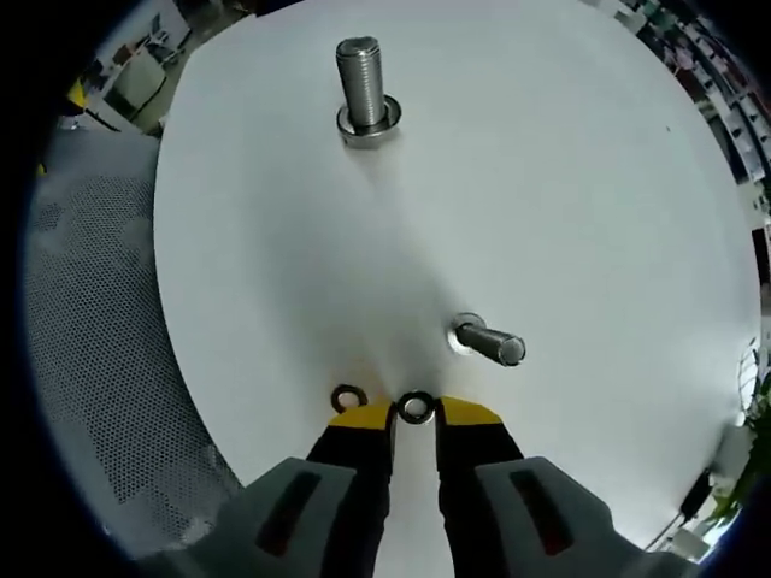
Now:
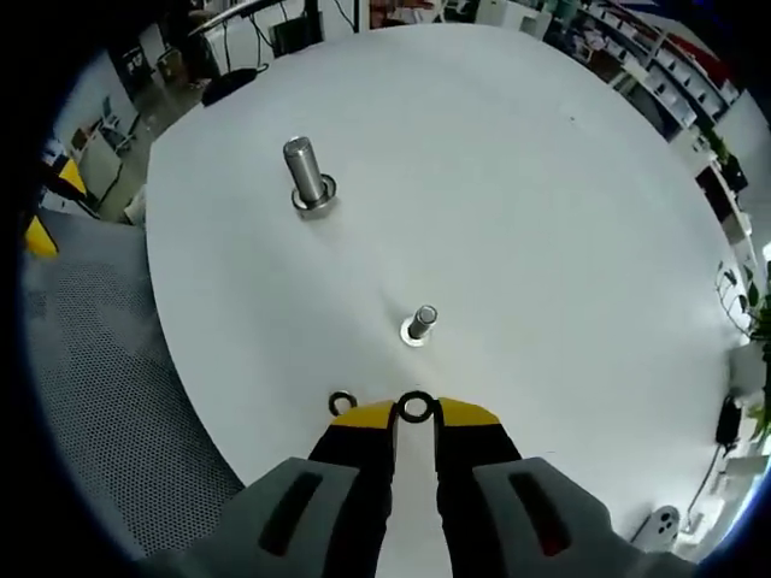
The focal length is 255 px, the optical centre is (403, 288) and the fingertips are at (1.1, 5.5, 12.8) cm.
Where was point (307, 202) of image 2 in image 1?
[357, 126]
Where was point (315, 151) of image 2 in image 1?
[382, 62]
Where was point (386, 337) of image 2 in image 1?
[421, 330]
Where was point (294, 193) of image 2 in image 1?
[342, 111]
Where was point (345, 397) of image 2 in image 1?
[351, 392]
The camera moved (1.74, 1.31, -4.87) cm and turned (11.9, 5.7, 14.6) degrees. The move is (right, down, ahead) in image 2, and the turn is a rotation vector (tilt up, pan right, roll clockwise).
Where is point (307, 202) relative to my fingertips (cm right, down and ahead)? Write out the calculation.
In image 1: (357, 126)
Lens distortion: too large to triangulate
Estimated depth ~ 17.9 cm
Right of the camera ~ -7.4 cm
Down from the camera ~ -6.6 cm
Offset = (right, down, depth) - fingertips = (-7.4, -6.6, 17.9) - (1.1, 5.5, 12.8) = (-8.5, -12.1, 5.1) cm
Would the fingertips close on that exact spot? no
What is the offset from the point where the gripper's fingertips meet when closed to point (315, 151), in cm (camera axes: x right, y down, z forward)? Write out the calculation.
In image 1: (382, 62)
Lens distortion: too large to triangulate
Estimated depth ~ 22.0 cm
Right of the camera ~ -8.9 cm
Down from the camera ~ -14.0 cm
Offset = (right, down, depth) - fingertips = (-8.9, -14.0, 22.0) - (1.1, 5.5, 12.8) = (-10.0, -19.5, 9.2) cm
Would the fingertips close on that exact spot? no
